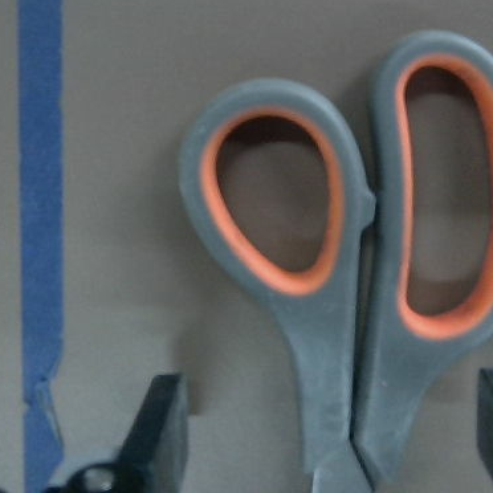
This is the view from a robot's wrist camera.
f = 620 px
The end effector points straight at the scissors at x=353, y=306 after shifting 0 centimeters to the right and 3 centimeters up.
